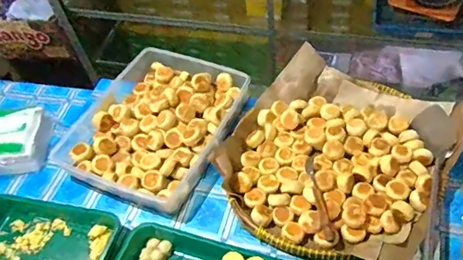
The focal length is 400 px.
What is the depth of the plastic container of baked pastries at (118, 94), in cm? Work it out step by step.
Opposite edges: (190, 56), (108, 195)
Real span ≈ 34.9 cm
Span in the image = √((190 - 108)² + (195 - 56)²) = 161 px
Depth = focal length · real span / span in the image = 400 · 34.9 / 161 = 86.7 cm
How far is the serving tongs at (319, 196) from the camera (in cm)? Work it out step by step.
Opposite edges: (307, 159), (333, 244)
Real span ≈ 16.3 cm
Span in the image = √((333 - 307)² + (244 - 159)²) = 89 px
Depth = focal length · real span / span in the image = 400 · 16.3 / 89 = 73.3 cm
